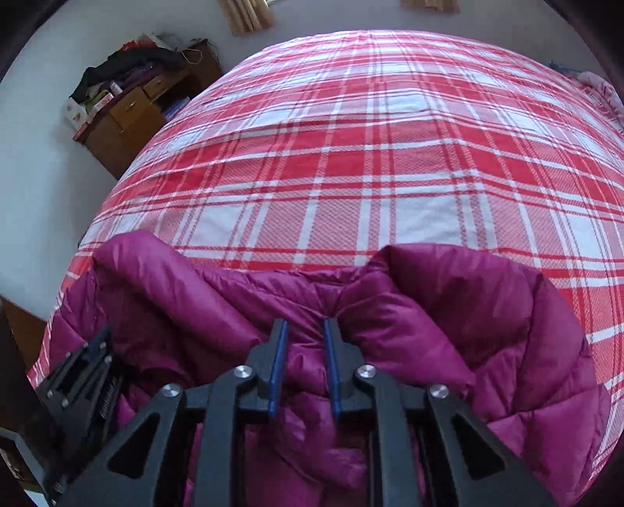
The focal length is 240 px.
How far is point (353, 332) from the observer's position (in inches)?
4.32

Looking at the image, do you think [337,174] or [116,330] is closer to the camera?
[116,330]

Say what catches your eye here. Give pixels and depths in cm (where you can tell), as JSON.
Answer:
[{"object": "jacket", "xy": [487, 312], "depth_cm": 8.2}, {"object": "pink blanket", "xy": [601, 90]}]

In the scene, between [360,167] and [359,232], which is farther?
[360,167]

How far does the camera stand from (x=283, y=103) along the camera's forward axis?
0.274 metres

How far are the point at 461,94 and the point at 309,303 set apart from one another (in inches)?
12.50

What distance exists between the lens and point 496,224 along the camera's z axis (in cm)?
11.8

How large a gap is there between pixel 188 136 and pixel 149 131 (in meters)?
1.263

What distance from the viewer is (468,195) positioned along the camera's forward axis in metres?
0.134

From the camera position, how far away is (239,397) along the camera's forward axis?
6.7cm

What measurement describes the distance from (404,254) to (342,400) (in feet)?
0.239

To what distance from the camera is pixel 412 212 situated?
144 mm

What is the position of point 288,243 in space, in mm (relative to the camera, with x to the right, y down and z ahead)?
(-11, -16, 163)

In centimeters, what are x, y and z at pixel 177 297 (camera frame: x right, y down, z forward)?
(-6.8, 1.6, 11.5)

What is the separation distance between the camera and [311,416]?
3.66 inches

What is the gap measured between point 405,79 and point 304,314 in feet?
1.120

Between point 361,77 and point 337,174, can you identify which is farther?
point 361,77

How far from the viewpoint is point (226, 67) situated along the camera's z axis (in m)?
1.422
